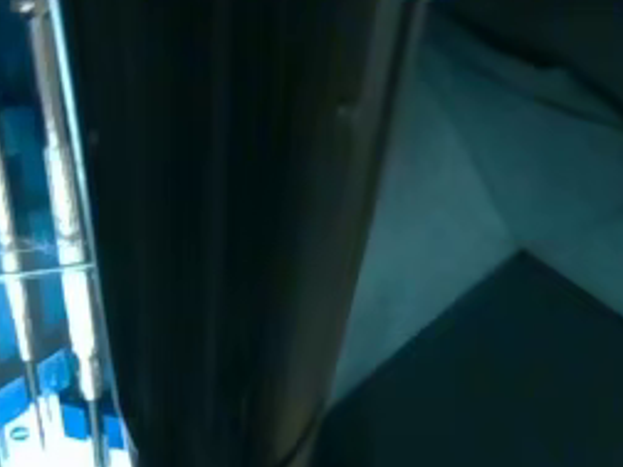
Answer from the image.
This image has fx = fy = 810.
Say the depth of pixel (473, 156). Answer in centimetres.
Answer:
Roughly 19.2 centimetres.
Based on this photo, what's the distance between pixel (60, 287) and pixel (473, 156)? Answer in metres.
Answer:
It comes to 0.104 metres.
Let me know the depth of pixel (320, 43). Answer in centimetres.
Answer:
Approximately 6.2 centimetres.
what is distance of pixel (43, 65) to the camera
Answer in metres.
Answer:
Approximately 0.118 metres.
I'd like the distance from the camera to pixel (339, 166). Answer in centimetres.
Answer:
6.8 centimetres, roughly.
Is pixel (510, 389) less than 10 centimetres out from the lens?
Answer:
nope
